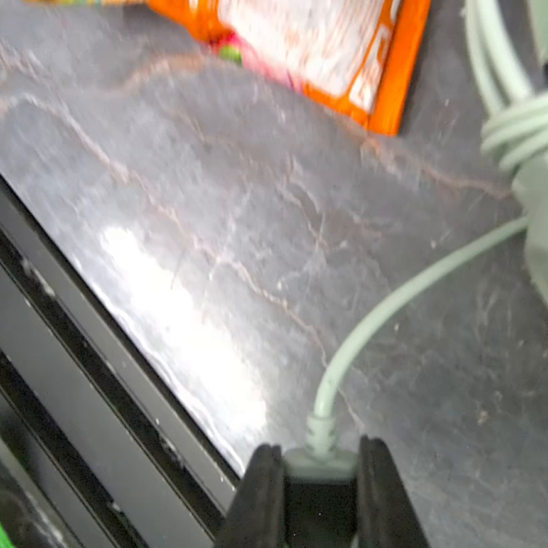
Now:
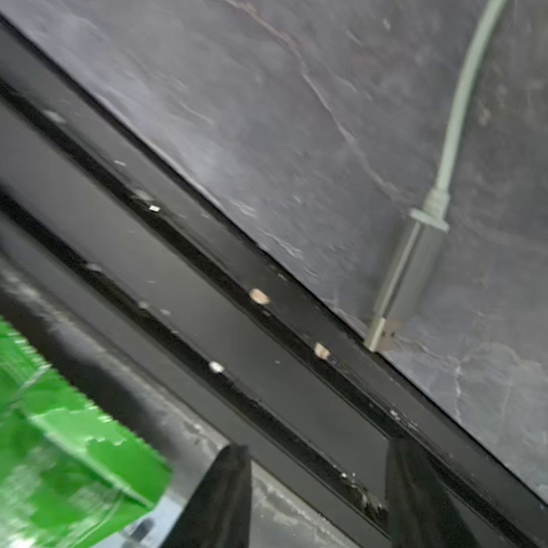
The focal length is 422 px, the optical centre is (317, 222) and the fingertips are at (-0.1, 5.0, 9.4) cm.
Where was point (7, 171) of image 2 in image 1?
[63, 414]
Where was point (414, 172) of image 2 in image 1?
[414, 459]
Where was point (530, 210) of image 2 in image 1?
[527, 513]
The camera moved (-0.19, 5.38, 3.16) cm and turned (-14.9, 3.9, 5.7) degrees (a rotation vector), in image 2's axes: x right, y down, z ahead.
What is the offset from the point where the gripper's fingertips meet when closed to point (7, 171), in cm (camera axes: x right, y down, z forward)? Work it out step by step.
Same point in image 1: (63, 414)
Lens distortion: small, but non-square pixels can throw off triangulation
Depth ≈ 14.3 cm
Right of the camera = (x - centre x) × depth / focal length = (7 - 317) × 14.3 / 422 = -10.5 cm
Down from the camera = (y - centre y) × depth / focal length = (171 - 222) × 14.3 / 422 = -1.7 cm
From the fingertips = (right, down, depth) - fingertips = (-10.5, -1.7, 14.3) - (-0.1, 5.0, 9.4) = (-10.4, -6.7, 4.9) cm
Between the fingers? no
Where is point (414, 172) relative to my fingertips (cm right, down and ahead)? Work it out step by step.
Same point in image 1: (414, 459)
Lens distortion: small, but non-square pixels can throw off triangulation
Depth ≈ 14.8 cm
Right of the camera ≈ 3.4 cm
Down from the camera ≈ -1.6 cm
From the fingertips = (right, down, depth) - fingertips = (3.4, -1.6, 14.8) - (-0.1, 5.0, 9.4) = (3.5, -6.6, 5.4) cm
Between the fingers? no
